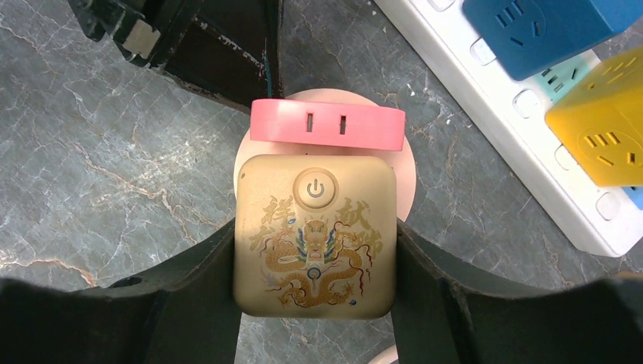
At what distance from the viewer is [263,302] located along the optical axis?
10.9 centimetres

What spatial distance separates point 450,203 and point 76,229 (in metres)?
0.24

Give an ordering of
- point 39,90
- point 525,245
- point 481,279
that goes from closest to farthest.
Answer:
point 481,279 → point 39,90 → point 525,245

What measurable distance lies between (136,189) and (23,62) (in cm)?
10.1

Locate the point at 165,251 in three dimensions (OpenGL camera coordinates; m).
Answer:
(-0.096, -0.042, -0.203)

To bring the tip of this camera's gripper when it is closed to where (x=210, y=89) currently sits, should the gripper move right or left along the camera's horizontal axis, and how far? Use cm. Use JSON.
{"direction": "left", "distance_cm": 4.4}

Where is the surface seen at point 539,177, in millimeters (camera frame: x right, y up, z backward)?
(140, 4, -207)

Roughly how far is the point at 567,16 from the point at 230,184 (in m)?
0.20

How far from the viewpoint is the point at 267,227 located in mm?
110

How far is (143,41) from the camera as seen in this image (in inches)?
3.62

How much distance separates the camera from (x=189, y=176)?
0.21 metres

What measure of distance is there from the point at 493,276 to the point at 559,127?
0.530ft

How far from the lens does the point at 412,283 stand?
10.1cm

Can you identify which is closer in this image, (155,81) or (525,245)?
(155,81)

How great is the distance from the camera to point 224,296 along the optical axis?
106 mm

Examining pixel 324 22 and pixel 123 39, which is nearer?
pixel 123 39

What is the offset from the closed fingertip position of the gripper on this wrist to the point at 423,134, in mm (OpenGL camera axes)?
(72, 50, -74)

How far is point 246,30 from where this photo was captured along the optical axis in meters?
0.14

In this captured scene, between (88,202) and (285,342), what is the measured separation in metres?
0.15

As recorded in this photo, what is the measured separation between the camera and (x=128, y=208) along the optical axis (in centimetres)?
20.2

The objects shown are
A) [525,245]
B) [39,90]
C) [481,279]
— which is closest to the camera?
[481,279]

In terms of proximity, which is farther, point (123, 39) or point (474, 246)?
point (474, 246)

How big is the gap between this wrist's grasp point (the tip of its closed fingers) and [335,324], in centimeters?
10.0

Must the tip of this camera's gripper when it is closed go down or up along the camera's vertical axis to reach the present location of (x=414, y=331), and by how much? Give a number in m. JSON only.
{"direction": "down", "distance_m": 0.028}

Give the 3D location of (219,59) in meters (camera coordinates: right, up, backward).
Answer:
(-0.040, 0.050, -0.132)

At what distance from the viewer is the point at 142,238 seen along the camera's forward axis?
0.20m

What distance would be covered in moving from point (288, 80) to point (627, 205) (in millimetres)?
229
